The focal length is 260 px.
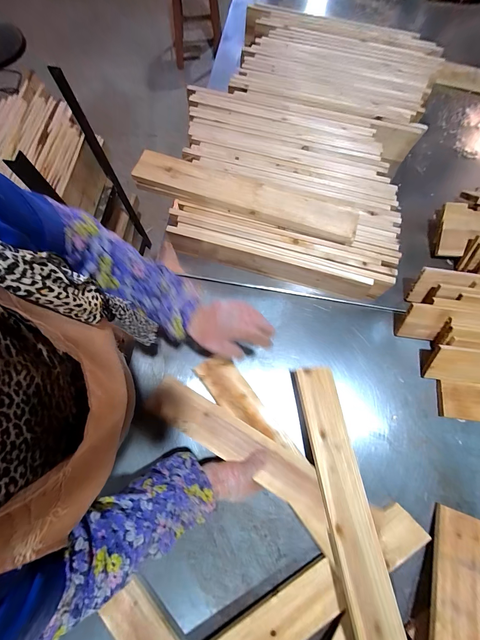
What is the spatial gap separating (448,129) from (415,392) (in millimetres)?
615

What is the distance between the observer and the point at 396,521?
1.515 feet

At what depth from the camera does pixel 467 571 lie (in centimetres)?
41.7

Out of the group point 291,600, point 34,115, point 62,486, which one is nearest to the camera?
point 62,486

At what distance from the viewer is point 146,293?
407mm

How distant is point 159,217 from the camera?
1.513 m

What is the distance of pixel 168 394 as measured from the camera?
19.43 inches

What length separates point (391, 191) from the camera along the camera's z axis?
2.041ft

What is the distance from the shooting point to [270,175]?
0.644 metres

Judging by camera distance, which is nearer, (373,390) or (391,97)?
(373,390)

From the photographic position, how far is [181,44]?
5.991ft

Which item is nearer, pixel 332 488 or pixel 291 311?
pixel 332 488

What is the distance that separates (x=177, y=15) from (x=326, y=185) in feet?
7.060

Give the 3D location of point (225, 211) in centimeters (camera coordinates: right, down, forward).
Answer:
(-3.5, -23.7, 60.3)

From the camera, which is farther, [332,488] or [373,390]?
[373,390]

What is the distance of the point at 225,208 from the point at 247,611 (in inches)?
31.37

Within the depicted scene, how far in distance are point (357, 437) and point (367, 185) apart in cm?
56.7

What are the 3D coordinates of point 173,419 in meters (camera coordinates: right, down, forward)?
(-0.129, 0.195, 0.474)

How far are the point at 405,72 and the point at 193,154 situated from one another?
598 millimetres

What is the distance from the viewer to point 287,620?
40.4cm

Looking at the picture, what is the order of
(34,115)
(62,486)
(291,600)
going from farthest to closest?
1. (34,115)
2. (291,600)
3. (62,486)

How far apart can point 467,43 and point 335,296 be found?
952mm

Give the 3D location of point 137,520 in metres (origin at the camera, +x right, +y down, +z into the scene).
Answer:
(-0.143, 0.281, 0.326)
